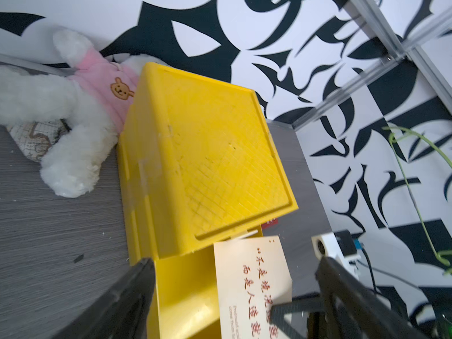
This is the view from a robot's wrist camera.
the white plush rabbit at 42,113 offset from fingertips along pointing direction (inches) = 8.3
Wrist-cam up/down from the gripper axis toward the white plush rabbit at 42,113 = up
side shift to align with the white plush rabbit at 42,113 (inches; count left as positive) = 10.8
